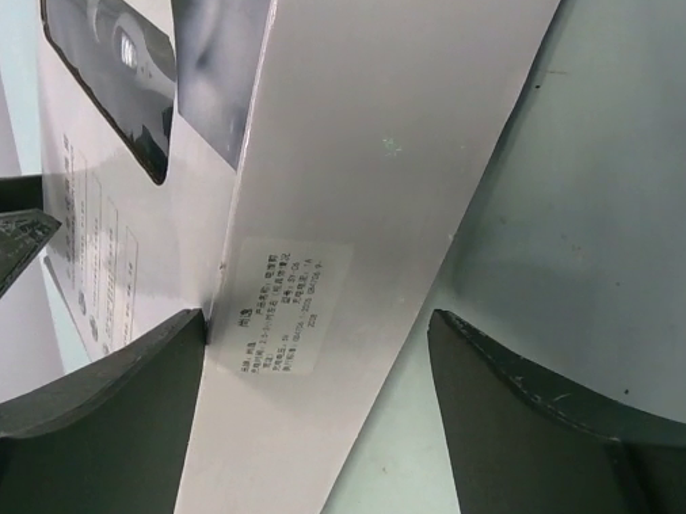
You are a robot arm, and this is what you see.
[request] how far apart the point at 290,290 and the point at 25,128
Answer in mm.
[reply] 633 millimeters.
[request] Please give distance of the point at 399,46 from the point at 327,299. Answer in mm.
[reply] 67 millimeters.
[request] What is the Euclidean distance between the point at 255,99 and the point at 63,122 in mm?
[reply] 180 millimeters.
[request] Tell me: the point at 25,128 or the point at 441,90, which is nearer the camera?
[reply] The point at 441,90.
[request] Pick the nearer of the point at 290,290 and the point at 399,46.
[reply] The point at 399,46.
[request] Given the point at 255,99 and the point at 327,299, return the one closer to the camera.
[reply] The point at 255,99.
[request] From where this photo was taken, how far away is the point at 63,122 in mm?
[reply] 244 millimeters.
